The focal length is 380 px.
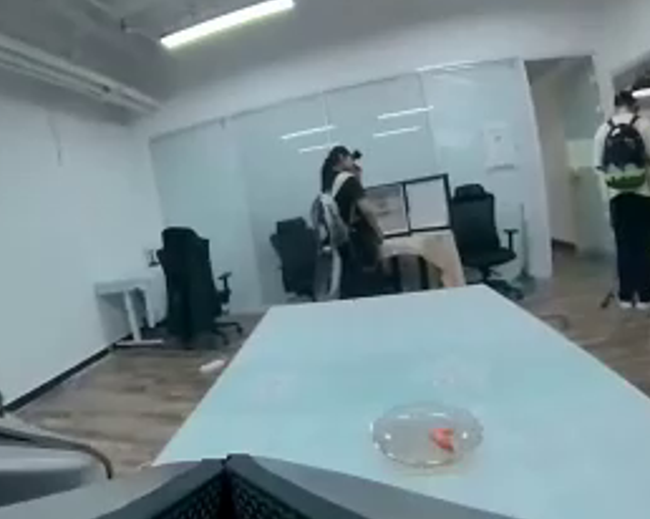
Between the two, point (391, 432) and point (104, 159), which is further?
point (104, 159)

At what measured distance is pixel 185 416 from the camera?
6.726 feet

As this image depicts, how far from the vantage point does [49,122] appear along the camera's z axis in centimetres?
277.3

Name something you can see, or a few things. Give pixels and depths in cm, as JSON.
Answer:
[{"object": "plate", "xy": [427, 437], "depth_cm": 53.4}]

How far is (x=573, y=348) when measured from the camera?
746mm

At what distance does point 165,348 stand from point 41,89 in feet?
9.11

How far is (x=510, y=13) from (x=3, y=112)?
5.14 m

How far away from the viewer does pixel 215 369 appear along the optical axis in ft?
9.02

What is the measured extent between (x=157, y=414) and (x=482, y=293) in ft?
6.39

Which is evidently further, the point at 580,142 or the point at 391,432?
the point at 580,142

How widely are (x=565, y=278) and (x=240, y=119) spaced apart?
3.90 m

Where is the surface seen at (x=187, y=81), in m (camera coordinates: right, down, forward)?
(-1.563, -2.150, 4.073)

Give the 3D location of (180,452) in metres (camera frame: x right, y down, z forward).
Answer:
(-0.232, 0.329, 0.563)

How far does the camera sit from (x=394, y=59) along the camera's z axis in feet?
12.92

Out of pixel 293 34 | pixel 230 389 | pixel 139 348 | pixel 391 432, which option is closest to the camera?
pixel 391 432

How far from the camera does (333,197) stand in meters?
2.78

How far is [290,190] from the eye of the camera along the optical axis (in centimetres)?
414.6

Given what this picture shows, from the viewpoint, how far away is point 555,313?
2.98 metres
